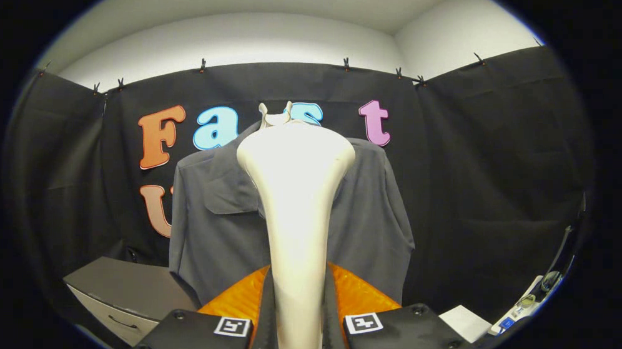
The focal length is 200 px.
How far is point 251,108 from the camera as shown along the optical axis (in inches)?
33.67

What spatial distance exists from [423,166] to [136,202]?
1.613m

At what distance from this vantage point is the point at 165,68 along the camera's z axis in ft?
2.411

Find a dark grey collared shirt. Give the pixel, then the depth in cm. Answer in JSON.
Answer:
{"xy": [218, 230], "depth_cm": 30.1}

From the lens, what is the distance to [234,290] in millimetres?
89

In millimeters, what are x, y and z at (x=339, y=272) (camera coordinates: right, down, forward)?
(20, 73, 116)

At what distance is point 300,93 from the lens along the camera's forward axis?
0.904 meters

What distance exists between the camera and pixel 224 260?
0.973 feet

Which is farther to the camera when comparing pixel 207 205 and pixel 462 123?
pixel 462 123

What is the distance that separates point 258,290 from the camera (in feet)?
0.304

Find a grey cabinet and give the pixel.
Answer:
(125, 289)

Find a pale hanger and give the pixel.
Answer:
(266, 114)

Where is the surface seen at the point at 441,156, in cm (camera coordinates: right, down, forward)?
(75.3, -12.2, 97.8)

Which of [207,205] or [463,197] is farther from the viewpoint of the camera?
[463,197]

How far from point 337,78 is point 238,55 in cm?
57.2

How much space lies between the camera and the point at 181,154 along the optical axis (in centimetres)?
77.7

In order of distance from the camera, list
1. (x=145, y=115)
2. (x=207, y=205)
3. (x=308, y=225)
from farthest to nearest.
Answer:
(x=145, y=115) > (x=207, y=205) > (x=308, y=225)

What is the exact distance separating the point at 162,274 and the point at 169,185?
500 mm

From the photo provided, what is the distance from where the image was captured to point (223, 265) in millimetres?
294

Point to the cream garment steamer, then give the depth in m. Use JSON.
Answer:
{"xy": [296, 230], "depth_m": 0.111}

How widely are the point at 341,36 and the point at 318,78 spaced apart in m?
0.585
